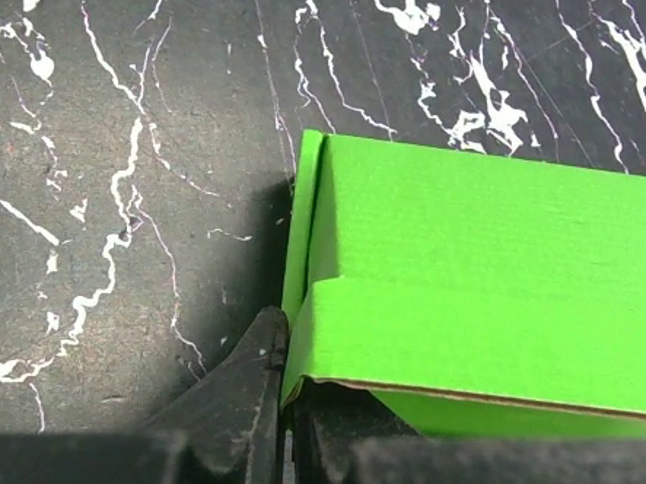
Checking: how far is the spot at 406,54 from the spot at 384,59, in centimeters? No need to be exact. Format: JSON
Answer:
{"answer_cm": 1}
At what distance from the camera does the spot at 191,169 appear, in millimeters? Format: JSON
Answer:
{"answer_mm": 178}
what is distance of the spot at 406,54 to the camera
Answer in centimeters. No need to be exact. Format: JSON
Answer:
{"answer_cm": 23}
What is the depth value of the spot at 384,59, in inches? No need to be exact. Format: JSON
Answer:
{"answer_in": 9}
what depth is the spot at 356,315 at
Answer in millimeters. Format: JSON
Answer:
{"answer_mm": 96}
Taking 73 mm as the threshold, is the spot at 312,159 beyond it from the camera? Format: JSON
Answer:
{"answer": true}
